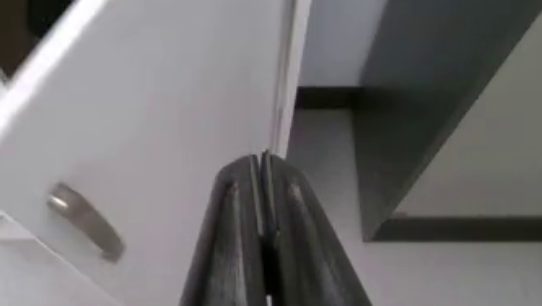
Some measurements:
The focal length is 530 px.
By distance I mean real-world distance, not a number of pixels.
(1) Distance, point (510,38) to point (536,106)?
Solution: 0.137m.
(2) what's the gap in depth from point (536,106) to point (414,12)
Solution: 0.150m.
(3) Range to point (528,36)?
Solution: 0.508m.
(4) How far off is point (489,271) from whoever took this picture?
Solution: 1.073m.
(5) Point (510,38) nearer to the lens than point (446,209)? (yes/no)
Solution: Yes.
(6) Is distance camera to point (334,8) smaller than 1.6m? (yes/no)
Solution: Yes.
